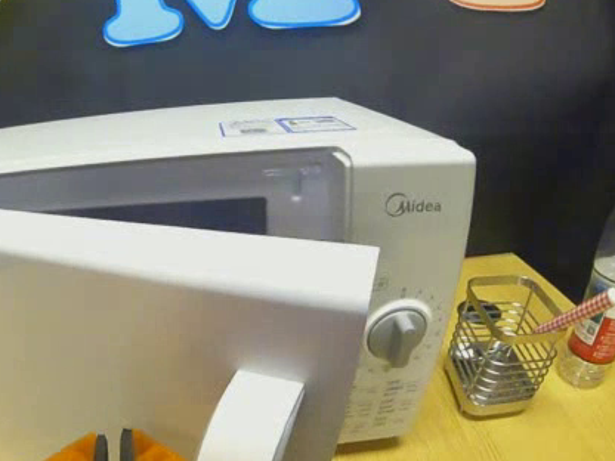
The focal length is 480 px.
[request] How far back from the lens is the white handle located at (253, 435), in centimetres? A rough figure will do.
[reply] around 12 cm
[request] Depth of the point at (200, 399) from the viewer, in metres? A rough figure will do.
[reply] around 0.14 m
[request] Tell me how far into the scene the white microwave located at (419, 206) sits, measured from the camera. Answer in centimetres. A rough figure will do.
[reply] around 24 cm
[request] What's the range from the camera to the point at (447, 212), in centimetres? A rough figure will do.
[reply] around 24 cm
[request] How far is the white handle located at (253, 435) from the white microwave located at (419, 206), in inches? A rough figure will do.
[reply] around 6 in
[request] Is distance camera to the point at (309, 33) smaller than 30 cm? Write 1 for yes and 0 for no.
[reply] 0
